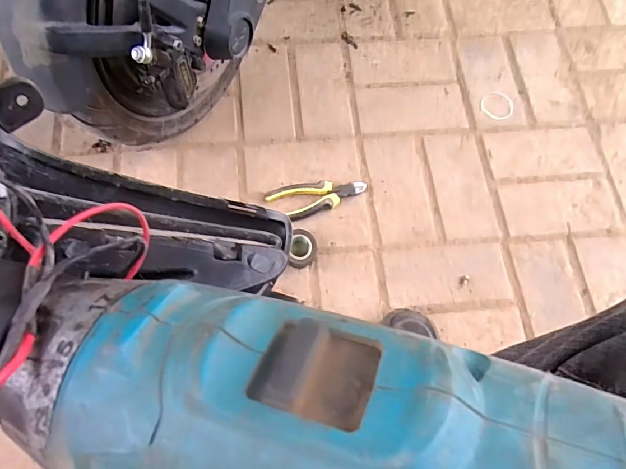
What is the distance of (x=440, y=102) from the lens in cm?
77.9

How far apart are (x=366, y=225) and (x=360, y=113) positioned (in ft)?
0.663

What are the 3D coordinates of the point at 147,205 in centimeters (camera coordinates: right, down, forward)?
(-7.7, -1.4, 20.0)

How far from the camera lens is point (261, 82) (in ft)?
2.465

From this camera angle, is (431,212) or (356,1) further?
(356,1)

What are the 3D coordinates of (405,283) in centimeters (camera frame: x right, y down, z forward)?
(13.4, 7.2, 66.5)

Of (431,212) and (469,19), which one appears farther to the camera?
(469,19)

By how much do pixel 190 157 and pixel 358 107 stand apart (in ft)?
0.965

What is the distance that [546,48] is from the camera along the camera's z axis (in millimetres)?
827

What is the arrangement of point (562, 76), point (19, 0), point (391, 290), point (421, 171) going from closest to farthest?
point (19, 0), point (391, 290), point (421, 171), point (562, 76)

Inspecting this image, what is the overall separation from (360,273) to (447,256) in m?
0.138

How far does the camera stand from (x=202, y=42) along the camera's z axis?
1.666ft

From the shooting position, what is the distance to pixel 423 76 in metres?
0.793

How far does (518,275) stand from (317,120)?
39.5cm

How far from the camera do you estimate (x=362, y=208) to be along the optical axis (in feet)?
2.293

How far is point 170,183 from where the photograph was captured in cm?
67.8

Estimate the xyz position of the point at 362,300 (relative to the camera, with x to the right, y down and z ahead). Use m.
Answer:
(0.070, 0.095, 0.649)

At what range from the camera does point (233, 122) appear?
721 millimetres

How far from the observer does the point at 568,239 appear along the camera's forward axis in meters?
0.718

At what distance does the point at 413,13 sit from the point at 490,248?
1.474ft

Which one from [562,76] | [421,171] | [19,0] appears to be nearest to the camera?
[19,0]

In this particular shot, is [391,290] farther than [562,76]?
No

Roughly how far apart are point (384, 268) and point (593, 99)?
492 mm
